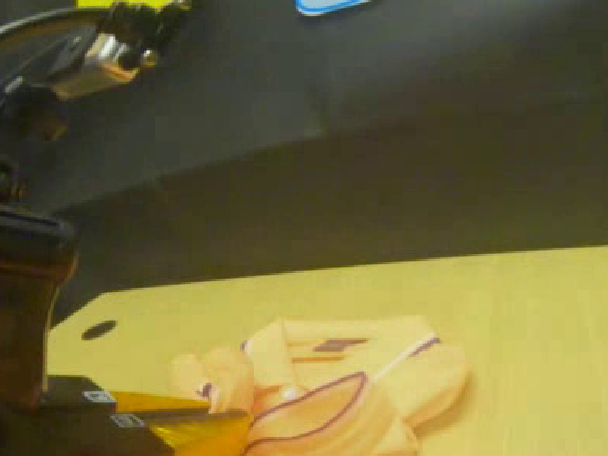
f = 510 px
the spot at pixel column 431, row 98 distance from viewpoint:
52cm
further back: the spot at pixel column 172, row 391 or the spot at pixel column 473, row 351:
The spot at pixel column 172, row 391
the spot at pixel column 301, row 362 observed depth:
40cm
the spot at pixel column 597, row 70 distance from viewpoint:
43cm
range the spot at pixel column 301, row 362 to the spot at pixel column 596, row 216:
36cm
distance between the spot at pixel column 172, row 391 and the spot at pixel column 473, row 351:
27cm
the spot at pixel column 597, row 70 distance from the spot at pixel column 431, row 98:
18cm
